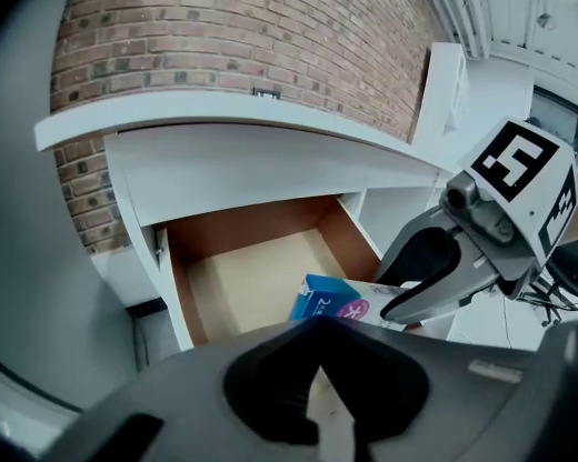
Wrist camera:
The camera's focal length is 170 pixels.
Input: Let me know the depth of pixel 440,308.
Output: Around 89 millimetres.
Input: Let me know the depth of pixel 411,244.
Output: Around 143 millimetres.
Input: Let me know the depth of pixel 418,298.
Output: Around 105 millimetres.
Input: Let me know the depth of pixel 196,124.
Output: Around 113 millimetres.
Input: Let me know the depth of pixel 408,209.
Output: Around 612 millimetres.
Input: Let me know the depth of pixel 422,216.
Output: Around 139 millimetres.
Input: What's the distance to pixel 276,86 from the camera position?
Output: I'd say 573 millimetres.
